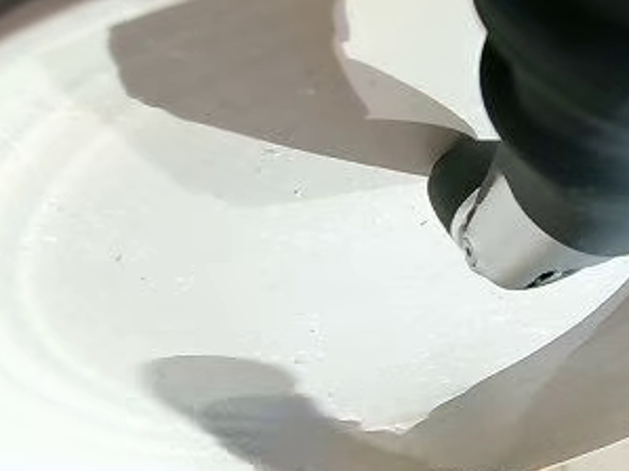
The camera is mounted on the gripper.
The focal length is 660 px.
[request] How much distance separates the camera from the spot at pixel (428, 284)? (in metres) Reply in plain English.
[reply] In this image, the depth of the spot at pixel (428, 284) is roughly 0.175 m.
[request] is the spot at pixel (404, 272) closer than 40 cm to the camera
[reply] yes
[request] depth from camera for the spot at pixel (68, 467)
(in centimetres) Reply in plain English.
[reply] The distance between the lens and the spot at pixel (68, 467) is 19.2 cm.
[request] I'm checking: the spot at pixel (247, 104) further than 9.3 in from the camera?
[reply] no
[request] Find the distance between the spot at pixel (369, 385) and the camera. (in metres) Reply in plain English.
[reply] Seen from the camera, the spot at pixel (369, 385) lies at a depth of 0.214 m.
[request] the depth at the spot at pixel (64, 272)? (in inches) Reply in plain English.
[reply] The spot at pixel (64, 272) appears at a camera distance of 5.6 in.
